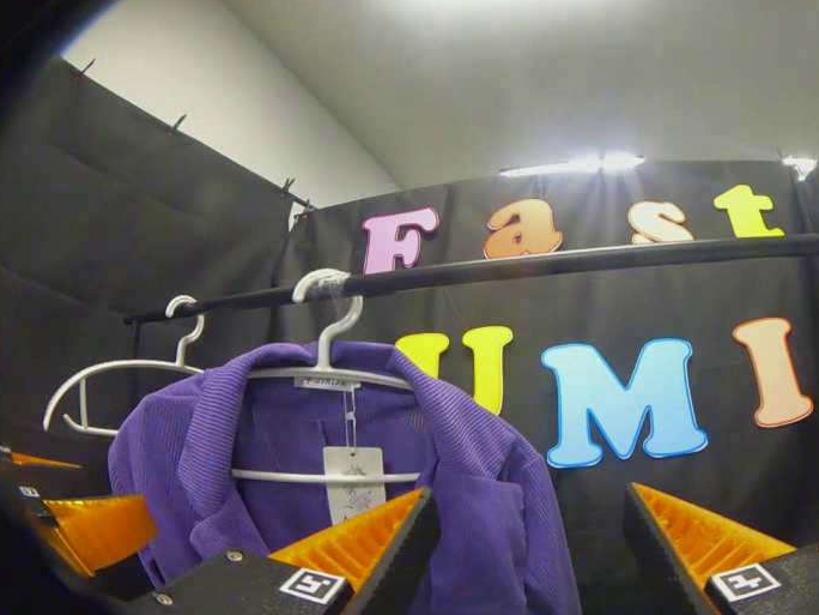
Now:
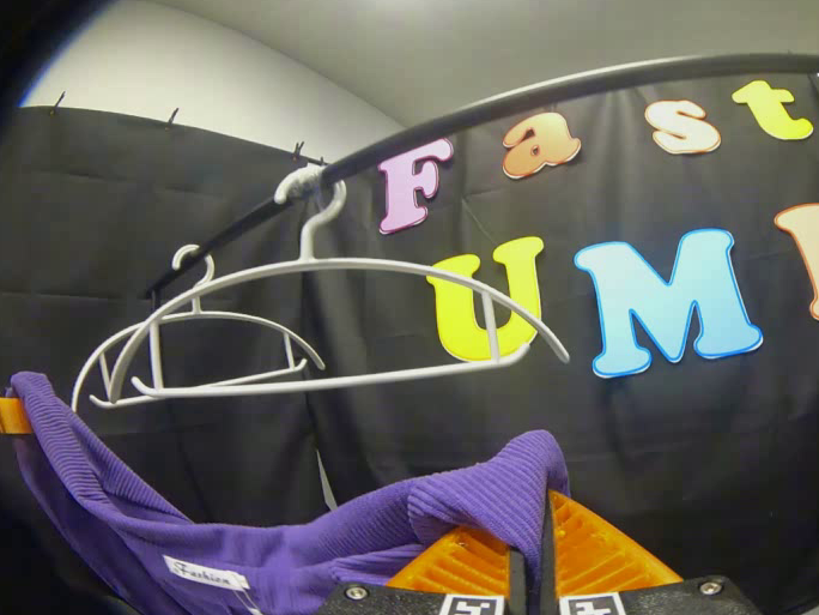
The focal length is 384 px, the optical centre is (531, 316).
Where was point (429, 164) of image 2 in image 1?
[412, 232]
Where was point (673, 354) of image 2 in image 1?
[623, 451]
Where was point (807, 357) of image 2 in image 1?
[749, 457]
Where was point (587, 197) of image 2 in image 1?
[560, 293]
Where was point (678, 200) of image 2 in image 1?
[646, 307]
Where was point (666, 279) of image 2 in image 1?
[625, 384]
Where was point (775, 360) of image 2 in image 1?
[717, 459]
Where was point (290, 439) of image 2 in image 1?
hidden
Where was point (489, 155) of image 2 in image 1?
[472, 233]
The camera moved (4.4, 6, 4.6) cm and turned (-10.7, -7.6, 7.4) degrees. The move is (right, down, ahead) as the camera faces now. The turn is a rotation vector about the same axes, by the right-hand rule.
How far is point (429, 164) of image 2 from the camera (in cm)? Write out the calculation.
In image 1: (412, 232)
Lens distortion: too large to triangulate
Depth ≈ 103.8 cm
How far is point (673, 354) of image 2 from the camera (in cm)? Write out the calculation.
In image 1: (623, 451)
Lens distortion: too large to triangulate
Depth ≈ 67.7 cm
